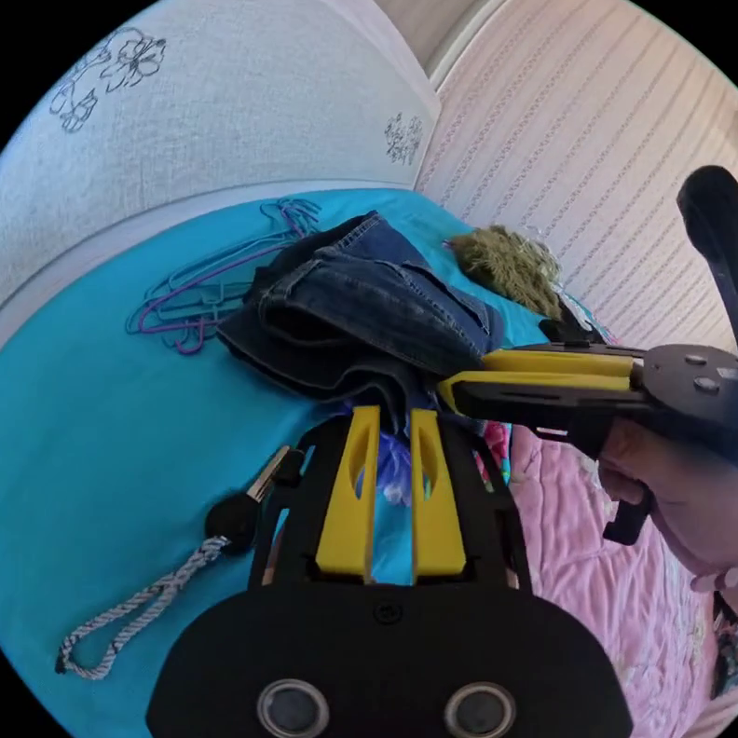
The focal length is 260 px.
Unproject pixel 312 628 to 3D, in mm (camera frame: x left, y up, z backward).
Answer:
(14, -52, -36)

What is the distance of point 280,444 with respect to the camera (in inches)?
7.36

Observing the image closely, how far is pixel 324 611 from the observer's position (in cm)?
4.0

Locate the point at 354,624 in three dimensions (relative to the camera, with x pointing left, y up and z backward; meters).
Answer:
(0.005, -0.051, -0.037)

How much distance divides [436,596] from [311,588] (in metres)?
0.03

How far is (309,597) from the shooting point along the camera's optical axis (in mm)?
43

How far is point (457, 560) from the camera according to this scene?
53 millimetres

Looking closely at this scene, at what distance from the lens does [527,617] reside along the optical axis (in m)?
0.03

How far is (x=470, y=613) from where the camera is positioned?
36mm

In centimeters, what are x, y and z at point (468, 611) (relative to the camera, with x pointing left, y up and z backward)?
(-2.0, -5.0, -3.6)

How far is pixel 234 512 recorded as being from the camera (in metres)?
0.15

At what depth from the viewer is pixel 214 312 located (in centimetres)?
23.9

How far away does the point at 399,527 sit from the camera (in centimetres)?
17.4
